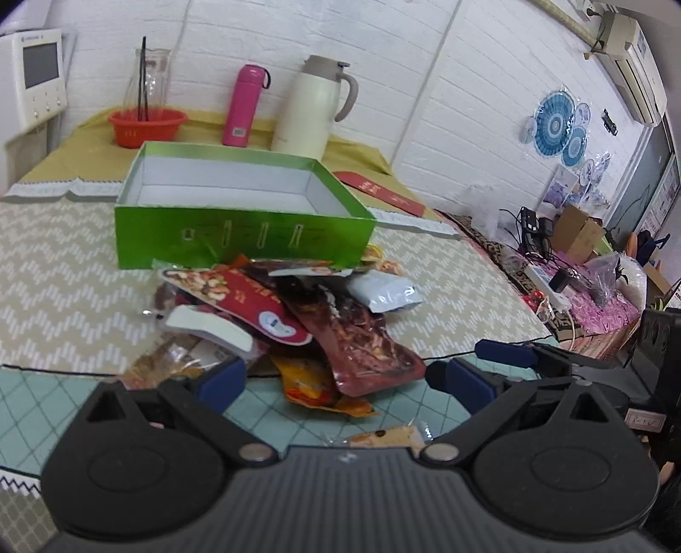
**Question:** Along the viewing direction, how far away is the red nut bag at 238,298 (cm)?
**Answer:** I'd say 21.1 centimeters.

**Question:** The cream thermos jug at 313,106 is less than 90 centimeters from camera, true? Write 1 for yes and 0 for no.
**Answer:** 1

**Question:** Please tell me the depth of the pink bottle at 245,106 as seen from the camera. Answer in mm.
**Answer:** It's roughly 601 millimeters from the lens.

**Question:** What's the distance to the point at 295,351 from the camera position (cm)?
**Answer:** Somewhere near 23.5 centimeters.

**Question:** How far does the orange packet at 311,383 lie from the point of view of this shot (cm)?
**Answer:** About 21.4 centimeters.

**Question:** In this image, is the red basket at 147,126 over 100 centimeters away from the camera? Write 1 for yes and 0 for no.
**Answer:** 0

